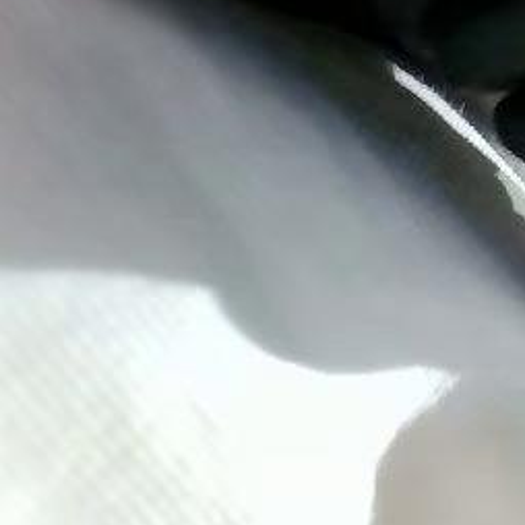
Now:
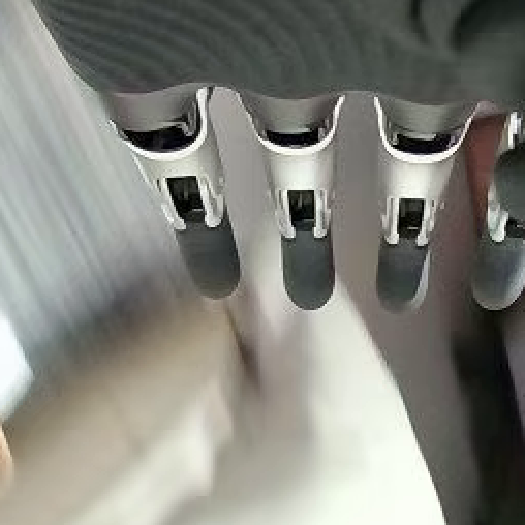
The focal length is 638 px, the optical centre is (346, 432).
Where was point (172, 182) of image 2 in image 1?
moved
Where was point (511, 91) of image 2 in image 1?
on the gripper
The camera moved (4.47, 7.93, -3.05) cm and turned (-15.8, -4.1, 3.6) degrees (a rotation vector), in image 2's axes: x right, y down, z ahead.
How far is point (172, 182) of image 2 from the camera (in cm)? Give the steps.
In image 1: it moved, so can't triangulate
Depth by eye ≈ 13.8 cm
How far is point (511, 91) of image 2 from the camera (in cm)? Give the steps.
In image 1: it moves with the camera, so can't triangulate
Depth by eye ≈ 5.7 cm
